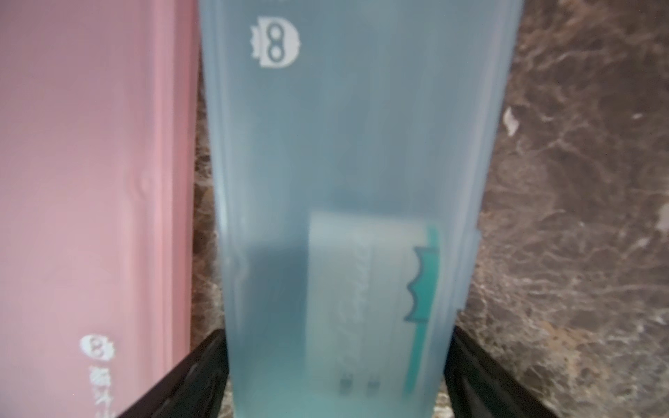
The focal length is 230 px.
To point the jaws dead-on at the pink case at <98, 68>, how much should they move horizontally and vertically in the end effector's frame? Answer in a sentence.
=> The alignment correction needed for the pink case in the gripper's own frame is 0.075 m to the left and 0.092 m up.
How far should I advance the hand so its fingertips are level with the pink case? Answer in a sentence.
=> Projected onto the approach axis, the distance from the fingertips to the pink case comes to 0.018 m.
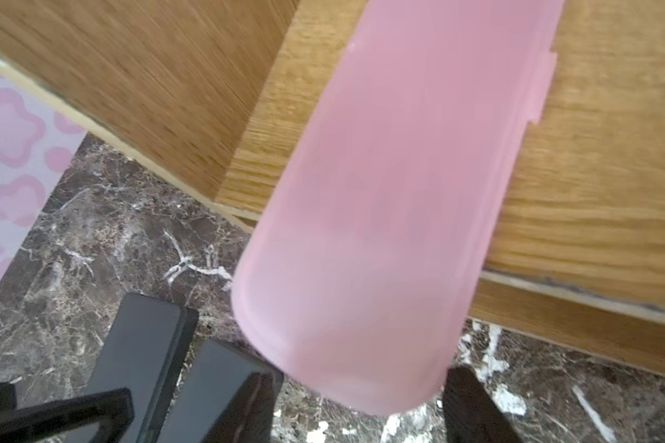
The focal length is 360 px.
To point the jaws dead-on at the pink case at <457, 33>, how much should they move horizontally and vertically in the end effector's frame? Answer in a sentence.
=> The alignment correction needed for the pink case at <457, 33> in the gripper's own frame is 0.036 m to the right and 0.074 m up.
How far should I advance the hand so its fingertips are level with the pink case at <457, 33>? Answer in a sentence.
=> Projected onto the approach axis, the distance from the fingertips to the pink case at <457, 33> comes to 0.088 m.
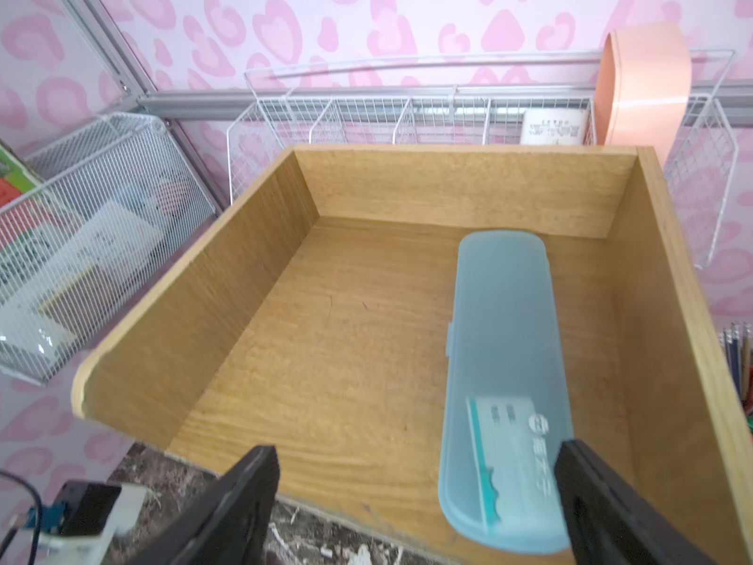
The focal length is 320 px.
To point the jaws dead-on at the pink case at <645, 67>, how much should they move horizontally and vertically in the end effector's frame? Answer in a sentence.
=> The alignment correction needed for the pink case in the gripper's own frame is 0.166 m to the right and 0.117 m up.
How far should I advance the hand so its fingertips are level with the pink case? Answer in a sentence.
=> Projected onto the approach axis, the distance from the fingertips to the pink case comes to 0.214 m.
